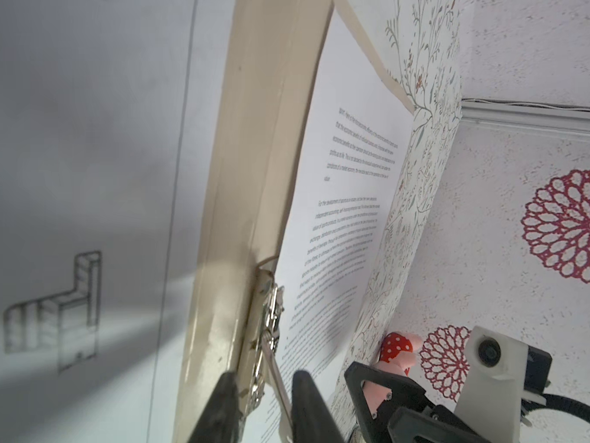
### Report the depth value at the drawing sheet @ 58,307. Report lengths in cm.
Around 5.9 cm.

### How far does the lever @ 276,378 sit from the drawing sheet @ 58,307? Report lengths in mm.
About 98 mm apart.

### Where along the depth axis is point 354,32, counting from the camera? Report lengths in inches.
5.5 in from the camera.

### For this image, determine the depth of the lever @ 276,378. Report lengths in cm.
It's 13.2 cm away.

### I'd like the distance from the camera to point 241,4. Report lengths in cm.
7.8 cm, roughly.

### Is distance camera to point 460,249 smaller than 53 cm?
No

